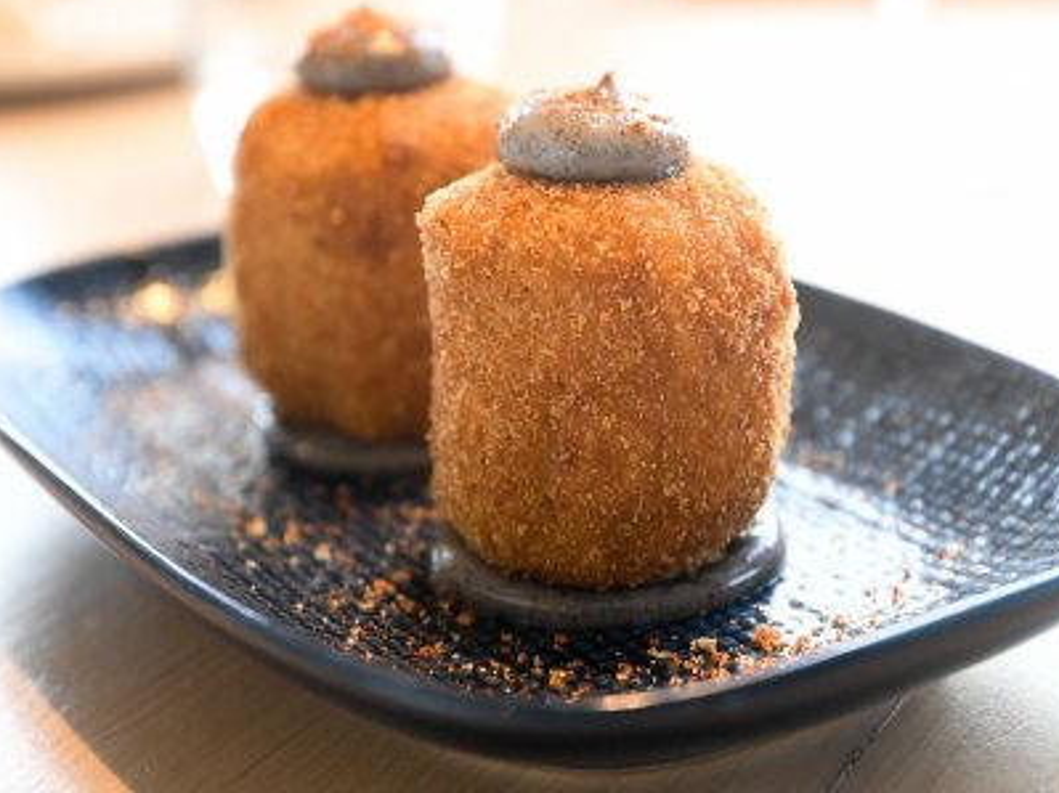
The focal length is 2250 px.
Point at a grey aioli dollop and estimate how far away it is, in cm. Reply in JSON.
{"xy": [590, 136], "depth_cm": 27.5}
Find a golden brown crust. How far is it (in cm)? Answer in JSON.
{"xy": [606, 369], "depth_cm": 27.4}
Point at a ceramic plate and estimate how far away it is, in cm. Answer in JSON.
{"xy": [364, 621], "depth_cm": 28.0}
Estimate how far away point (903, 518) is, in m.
0.301
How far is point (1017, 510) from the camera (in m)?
0.291
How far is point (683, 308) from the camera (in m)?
0.273
